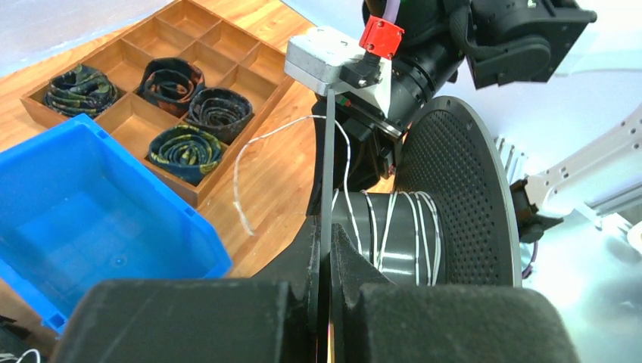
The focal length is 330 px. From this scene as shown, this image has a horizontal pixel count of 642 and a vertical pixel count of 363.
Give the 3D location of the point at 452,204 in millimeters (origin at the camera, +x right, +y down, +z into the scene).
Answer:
(61, 10, 158)

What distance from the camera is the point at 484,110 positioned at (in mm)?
804

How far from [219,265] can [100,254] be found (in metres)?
0.16

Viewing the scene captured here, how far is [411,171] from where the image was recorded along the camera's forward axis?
0.728 feet

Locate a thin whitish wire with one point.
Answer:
(388, 225)

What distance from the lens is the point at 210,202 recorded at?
48.6 cm

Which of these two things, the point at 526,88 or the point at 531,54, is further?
the point at 526,88

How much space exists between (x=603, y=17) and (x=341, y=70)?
21.3 cm

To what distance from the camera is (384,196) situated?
19.3cm

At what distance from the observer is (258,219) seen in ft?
1.63

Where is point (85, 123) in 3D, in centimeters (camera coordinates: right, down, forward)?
(-27.2, -6.9, 36.4)

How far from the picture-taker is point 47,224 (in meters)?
0.40

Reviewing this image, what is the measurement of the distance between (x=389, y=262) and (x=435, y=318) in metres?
0.13

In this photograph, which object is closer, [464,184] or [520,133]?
[464,184]

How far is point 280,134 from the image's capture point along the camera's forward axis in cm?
59.4

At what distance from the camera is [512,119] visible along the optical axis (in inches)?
30.86

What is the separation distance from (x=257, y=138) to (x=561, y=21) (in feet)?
1.37

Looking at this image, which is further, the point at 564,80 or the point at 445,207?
the point at 564,80

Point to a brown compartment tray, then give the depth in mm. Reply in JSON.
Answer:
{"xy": [152, 113], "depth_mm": 493}
